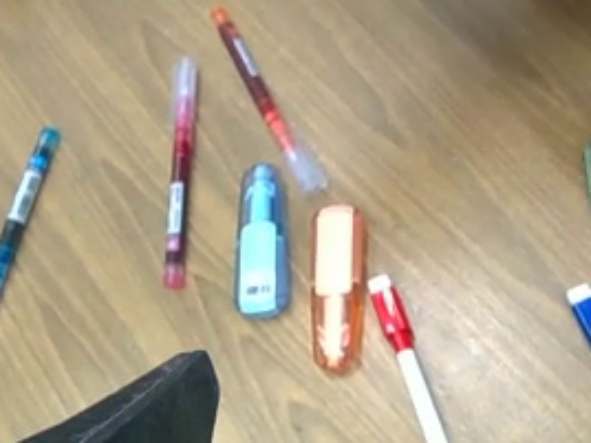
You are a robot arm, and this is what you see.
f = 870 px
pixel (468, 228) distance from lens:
440 millimeters
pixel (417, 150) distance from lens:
468 millimeters
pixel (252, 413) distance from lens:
436 millimeters
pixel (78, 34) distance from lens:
577 millimeters
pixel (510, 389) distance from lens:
399 millimeters
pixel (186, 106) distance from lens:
518 millimeters
